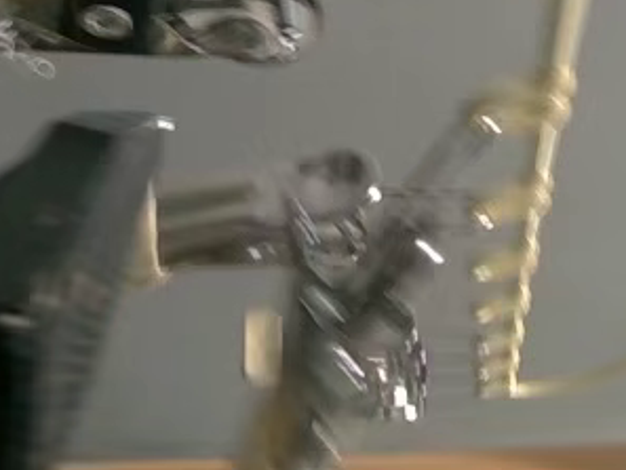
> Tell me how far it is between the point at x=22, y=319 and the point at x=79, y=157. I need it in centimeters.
2.4 cm
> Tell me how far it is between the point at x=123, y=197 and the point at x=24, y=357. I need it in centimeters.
2.6 cm
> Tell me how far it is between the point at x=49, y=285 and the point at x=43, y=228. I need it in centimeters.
0.7 cm
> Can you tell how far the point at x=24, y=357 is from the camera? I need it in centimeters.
6.7 cm
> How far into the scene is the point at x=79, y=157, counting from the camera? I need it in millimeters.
86 mm
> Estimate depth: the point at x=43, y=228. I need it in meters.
0.074 m
